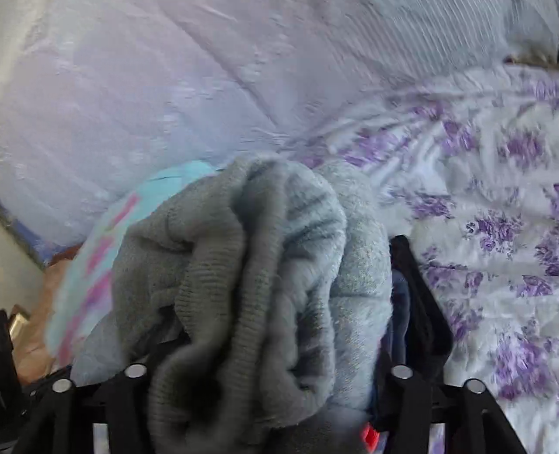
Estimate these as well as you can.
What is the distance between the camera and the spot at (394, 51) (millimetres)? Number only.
224

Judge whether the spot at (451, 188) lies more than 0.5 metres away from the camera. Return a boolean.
false

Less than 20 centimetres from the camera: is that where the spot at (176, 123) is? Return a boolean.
false

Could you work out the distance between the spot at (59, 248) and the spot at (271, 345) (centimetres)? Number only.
106.7

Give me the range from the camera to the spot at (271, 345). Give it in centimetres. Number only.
7.3

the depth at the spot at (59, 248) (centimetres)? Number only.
75.7

